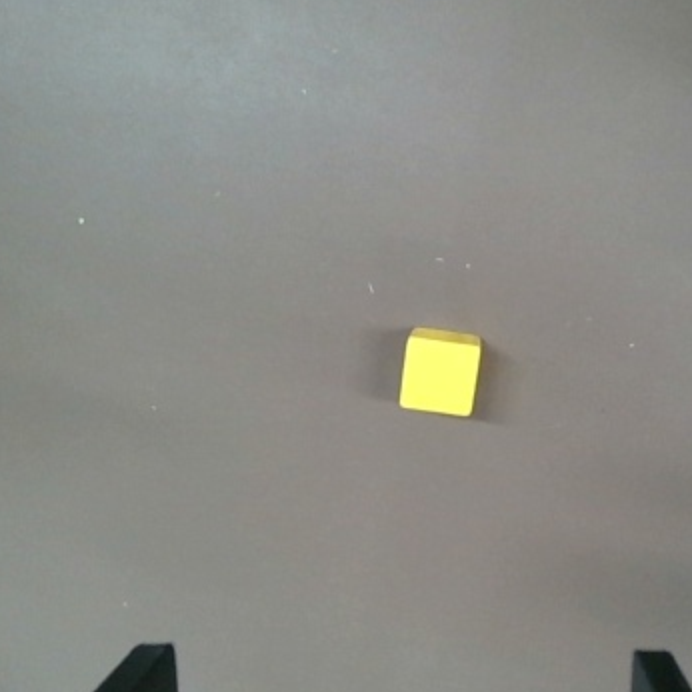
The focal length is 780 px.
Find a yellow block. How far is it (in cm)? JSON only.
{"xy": [443, 359], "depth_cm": 52.6}
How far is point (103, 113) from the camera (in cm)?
55.0
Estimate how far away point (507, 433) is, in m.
0.581
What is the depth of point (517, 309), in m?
0.561
